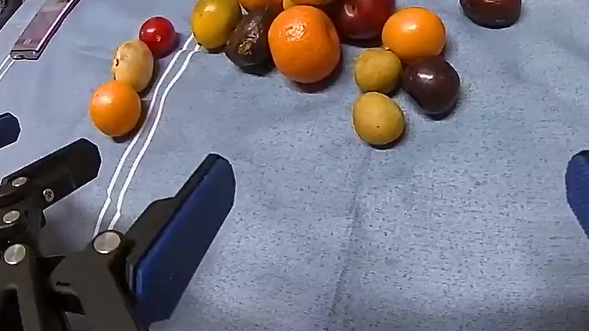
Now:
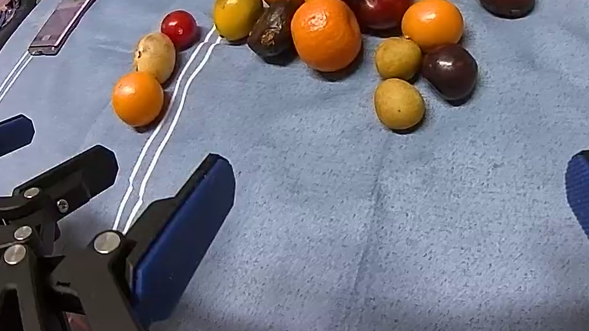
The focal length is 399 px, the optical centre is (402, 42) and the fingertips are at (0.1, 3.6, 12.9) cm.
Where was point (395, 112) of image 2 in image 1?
[374, 128]
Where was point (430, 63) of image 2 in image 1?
[411, 76]
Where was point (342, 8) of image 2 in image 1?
[320, 18]
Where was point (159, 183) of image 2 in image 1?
[137, 195]
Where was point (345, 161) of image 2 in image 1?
[323, 177]
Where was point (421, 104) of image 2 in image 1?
[401, 118]
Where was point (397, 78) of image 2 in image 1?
[377, 92]
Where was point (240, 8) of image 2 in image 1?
[218, 15]
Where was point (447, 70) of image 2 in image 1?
[428, 83]
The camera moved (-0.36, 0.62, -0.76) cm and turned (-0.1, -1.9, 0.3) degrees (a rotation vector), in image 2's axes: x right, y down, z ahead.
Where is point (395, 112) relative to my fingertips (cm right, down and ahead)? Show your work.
Same point in image 1: (374, 128)
Lens distortion: small
Corrected for the turn = (374, 128) rotated by (0.1, 1.9, -0.3) degrees = (388, 127)
Parallax in y = 127 - 112 = 15 px
Pixels from centre = 127 - 42 = 85 px
Depth = (focal length * move down - pixels from centre * move ahead) / parallax = (399 * 0.62 - 85 * (-0.76)) / 15 = (247.38 - (-64.6)) / 15 = 311.98 / 15 = 20.8 cm
Right of the camera = (x - centre x) * depth / focal length = (395 - 402) * 20.8 / 399 = -0.4 cm
Down from the camera = (y - centre y) * depth / focal length = (112 - 42) * 20.8 / 399 = 3.6 cm
Offset = (right, down, depth) - fingertips = (-0.4, 3.6, 20.8) - (0.1, 3.6, 12.9) = (-0.5, 0.0, 7.9) cm
Between the fingers? no
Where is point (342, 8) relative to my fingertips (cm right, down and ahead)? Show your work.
Same point in image 1: (320, 18)
Lens distortion: small
Corrected for the turn = (320, 18) rotated by (0.1, 1.9, -0.3) degrees = (334, 18)
Parallax in y = 18 - 8 = 10 px
Pixels from centre = 18 - 42 = -24 px
Depth = (focal length * move down - pixels from centre * move ahead) / parallax = (399 * 0.62 - (-24) * (-0.76)) / 10 = (247.38 - 18.24) / 10 = 229.14 / 10 = 22.9 cm
Right of the camera = (x - centre x) * depth / focal length = (342 - 402) * 22.9 / 399 = -3.4 cm
Down from the camera = (y - centre y) * depth / focal length = (8 - 42) * 22.9 / 399 = -2.0 cm
Offset = (right, down, depth) - fingertips = (-3.4, -2.0, 22.9) - (0.1, 3.6, 12.9) = (-3.5, -5.6, 10.0) cm
Between the fingers? no
